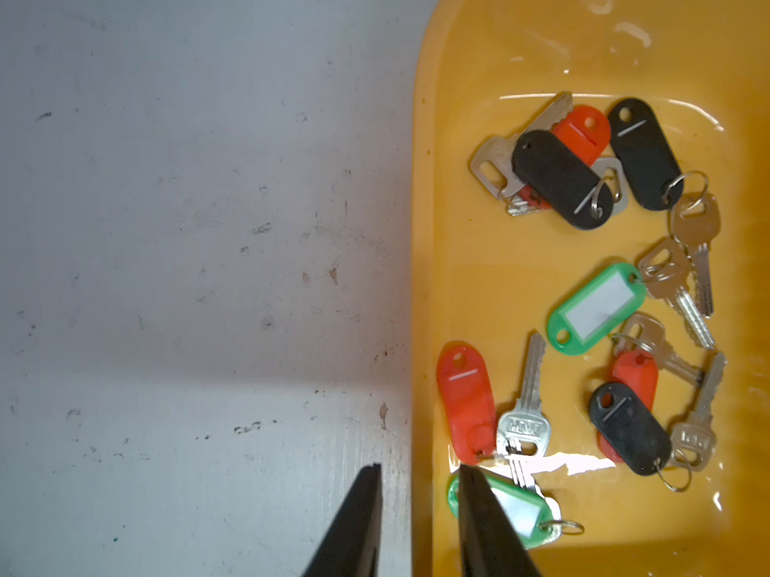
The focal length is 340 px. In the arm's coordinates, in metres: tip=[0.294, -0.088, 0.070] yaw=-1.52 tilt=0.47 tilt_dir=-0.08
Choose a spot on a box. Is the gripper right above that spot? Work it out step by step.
Box: pixel (422, 232)
Where the gripper would land: (417, 488)
Gap right in the picture ≈ 0.001 m
Gap up in the picture ≈ 0.065 m
Picture right, in the arm's axes = (cos(yaw), sin(yaw)) = (cos(-1.52), sin(-1.52)) = (0.051, -0.999)
Picture up, in the arm's axes = (-sin(yaw), cos(yaw)) = (0.999, 0.051)
Move = gap right × picture right + gap up × picture up = 0.001 × (0.051, -0.999) + 0.065 × (0.999, 0.051) = (0.065, 0.002) m
New position = tip + move = (0.294, -0.088) + (0.065, 0.002) = (0.359, -0.086) m
Length of the move = √(0.065² + 0.002²) = 0.065 m
Lined up (within 0.02 m)? 0.065 ≥ 0.02, so no
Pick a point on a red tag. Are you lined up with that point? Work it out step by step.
Red tag: pixel (465, 400)
Where the gripper would land: (417, 488)
Gap right in the picture ≈ 0.024 m
Gap up in the picture ≈ 0.008 m
Picture right, in the arm's axes = (cos(yaw), sin(yaw)) = (cos(-1.52), sin(-1.52)) = (0.051, -0.999)
Picture up, in the arm's axes = (-sin(yaw), cos(yaw)) = (0.999, 0.051)
Move = gap right × picture right + gap up × picture up = 0.024 × (0.051, -0.999) + 0.008 × (0.999, 0.051) = (0.009, -0.024) m
New position = tip + move = (0.294, -0.088) + (0.009, -0.024) = (0.303, -0.112) m
Length of the move = √(0.009² + (-0.024)²) = 0.026 m
Lined up (within 0.02 m)? 0.026 ≥ 0.02, so no
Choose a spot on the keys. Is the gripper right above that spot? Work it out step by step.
Keys: pixel (595, 305)
Where the gripper would land: (417, 488)
Gap right in the picture ≈ 0.083 m
Gap up in the picture ≈ 0.046 m
Picture right, in the arm's axes = (cos(yaw), sin(yaw)) = (cos(-1.52), sin(-1.52)) = (0.051, -0.999)
Picture up, in the arm's axes = (-sin(yaw), cos(yaw)) = (0.999, 0.051)
Move = gap right × picture right + gap up × picture up = 0.083 × (0.051, -0.999) + 0.046 × (0.999, 0.051) = (0.050, -0.081) m
New position = tip + move = (0.294, -0.088) + (0.050, -0.081) = (0.344, -0.169) m
Length of the move = √(0.050² + (-0.081)²) = 0.095 m
Lined up (within 0.02 m)? 0.095 ≥ 0.02, so no
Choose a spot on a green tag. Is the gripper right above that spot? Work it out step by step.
Green tag: pixel (521, 513)
Where the gripper would land: (417, 488)
Gap right in the picture ≈ 0.049 m
Gap up in the picture ≈ -0.041 m
Picture right, in the arm's axes = (cos(yaw), sin(yaw)) = (cos(-1.52), sin(-1.52)) = (0.051, -0.999)
Picture up, in the arm's axes = (-sin(yaw), cos(yaw)) = (0.999, 0.051)
Move = gap right × picture right + gap up × picture up = 0.049 × (0.051, -0.999) + (-0.041) × (0.999, 0.051) = (-0.038, -0.051) m
New position = tip + move = (0.294, -0.088) + (-0.038, -0.051) = (0.256, -0.139) m
Length of the move = √((-0.038)² + (-0.051)²) = 0.064 m
Lined up (within 0.02 m)? 0.064 ≥ 0.02, so no
